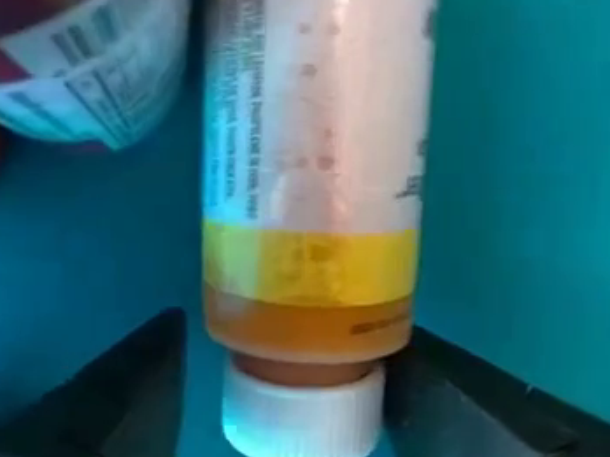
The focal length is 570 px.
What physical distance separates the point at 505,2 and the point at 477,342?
0.218 feet

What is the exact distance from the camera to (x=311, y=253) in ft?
0.256

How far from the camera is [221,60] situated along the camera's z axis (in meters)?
0.079

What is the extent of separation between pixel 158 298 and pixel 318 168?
44mm

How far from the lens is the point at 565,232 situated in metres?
0.122

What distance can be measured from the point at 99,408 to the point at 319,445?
3.5cm

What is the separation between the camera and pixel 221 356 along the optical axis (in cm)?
10.9

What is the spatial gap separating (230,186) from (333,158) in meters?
0.015

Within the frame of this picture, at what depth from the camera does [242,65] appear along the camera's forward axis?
7.6 cm

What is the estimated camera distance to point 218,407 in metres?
0.110

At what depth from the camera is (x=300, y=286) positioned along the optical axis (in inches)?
3.09

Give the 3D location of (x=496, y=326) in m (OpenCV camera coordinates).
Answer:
(0.039, 0.020, 0.122)

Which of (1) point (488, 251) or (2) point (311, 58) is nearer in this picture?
(2) point (311, 58)

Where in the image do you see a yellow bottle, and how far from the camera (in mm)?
[316, 132], 76 mm

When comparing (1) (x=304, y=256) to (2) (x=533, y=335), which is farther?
(2) (x=533, y=335)

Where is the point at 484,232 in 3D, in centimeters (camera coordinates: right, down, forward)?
(3.5, 0.1, 11.8)

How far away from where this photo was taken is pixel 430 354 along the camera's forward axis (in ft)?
0.291

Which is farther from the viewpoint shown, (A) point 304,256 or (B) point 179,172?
(B) point 179,172
